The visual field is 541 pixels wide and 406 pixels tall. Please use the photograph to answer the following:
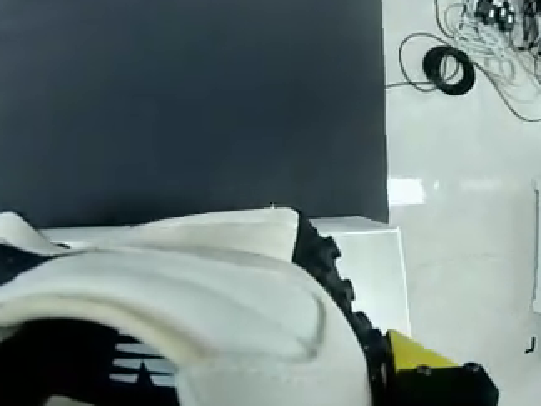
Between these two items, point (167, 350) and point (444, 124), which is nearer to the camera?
point (167, 350)

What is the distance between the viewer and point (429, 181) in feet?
3.671

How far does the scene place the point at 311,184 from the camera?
358 mm

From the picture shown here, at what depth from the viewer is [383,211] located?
0.356 m

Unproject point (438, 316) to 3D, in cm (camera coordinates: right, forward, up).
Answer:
(59.3, 112.5, -41.9)

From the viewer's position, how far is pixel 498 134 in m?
1.104

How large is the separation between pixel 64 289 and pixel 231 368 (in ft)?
0.169

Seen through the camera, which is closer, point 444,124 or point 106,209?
point 106,209

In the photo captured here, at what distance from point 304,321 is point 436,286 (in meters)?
1.217

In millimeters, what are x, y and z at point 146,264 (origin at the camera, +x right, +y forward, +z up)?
(-34, 89, -16)

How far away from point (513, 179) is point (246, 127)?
1.196 meters

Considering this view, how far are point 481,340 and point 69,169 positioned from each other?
1414 millimetres

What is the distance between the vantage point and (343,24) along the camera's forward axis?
0.357 meters

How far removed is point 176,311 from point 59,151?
1.269 feet

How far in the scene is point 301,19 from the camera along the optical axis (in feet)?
1.175

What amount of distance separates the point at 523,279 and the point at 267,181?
128.5 cm

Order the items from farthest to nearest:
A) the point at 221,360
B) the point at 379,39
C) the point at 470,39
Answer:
the point at 470,39
the point at 379,39
the point at 221,360

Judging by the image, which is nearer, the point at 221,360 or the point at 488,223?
the point at 221,360

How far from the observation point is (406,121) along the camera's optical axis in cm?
111.8

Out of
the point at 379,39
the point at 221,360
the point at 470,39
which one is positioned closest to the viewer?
the point at 221,360

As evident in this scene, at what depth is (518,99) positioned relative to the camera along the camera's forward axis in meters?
1.093

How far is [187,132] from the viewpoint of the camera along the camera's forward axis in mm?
364

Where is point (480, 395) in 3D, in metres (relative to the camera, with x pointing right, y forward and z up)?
(0.047, 0.064, -0.047)
